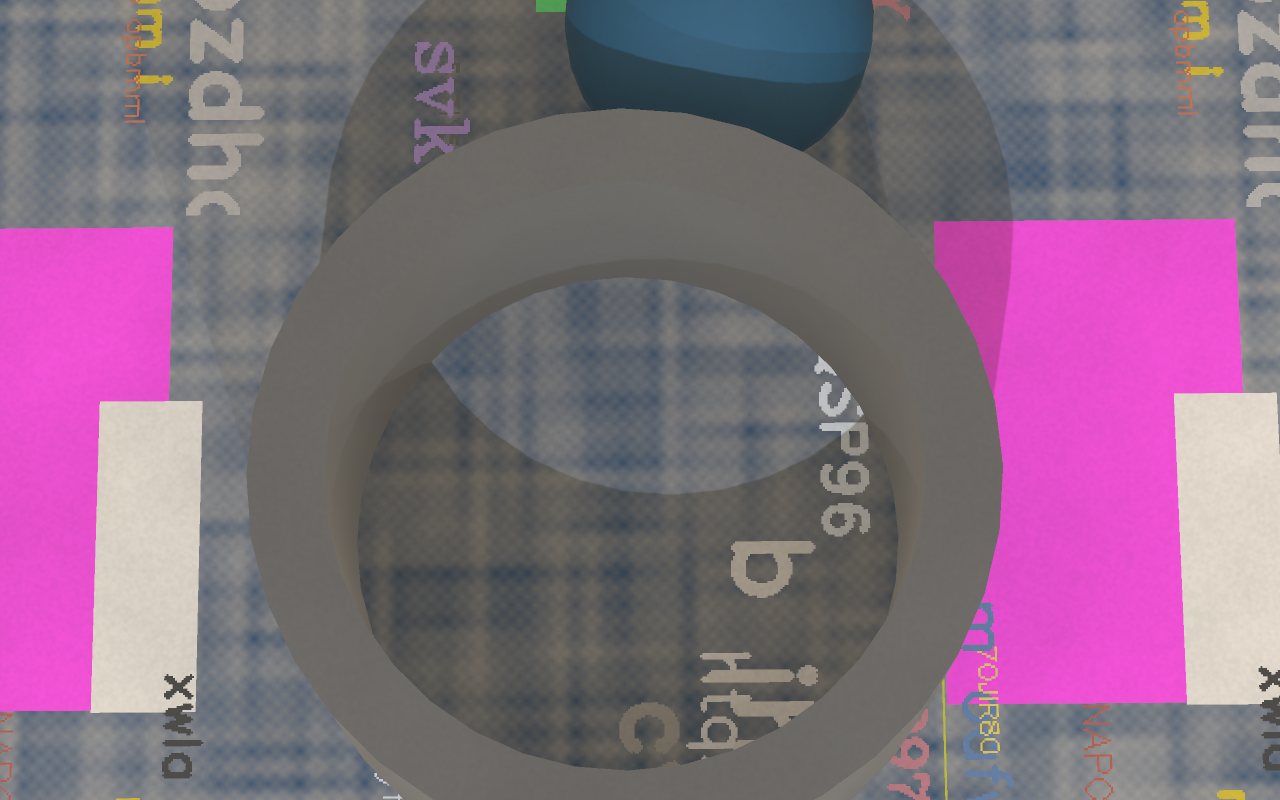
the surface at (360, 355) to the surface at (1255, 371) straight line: 13 cm
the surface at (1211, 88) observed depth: 49 cm
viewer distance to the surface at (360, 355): 44 cm
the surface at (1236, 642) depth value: 47 cm
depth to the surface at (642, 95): 45 cm
